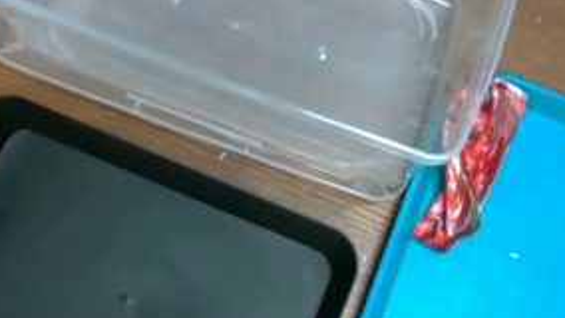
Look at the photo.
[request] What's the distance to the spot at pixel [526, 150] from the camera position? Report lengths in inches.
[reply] 19.3 in
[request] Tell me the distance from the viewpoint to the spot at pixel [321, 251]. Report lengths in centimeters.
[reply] 44.8 cm
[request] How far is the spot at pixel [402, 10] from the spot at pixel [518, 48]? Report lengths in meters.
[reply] 0.096 m
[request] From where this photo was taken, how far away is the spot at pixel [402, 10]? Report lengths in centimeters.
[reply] 51.2 cm
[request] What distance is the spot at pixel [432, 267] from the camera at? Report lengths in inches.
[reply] 18.0 in
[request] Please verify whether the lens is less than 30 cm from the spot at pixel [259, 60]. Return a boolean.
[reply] false
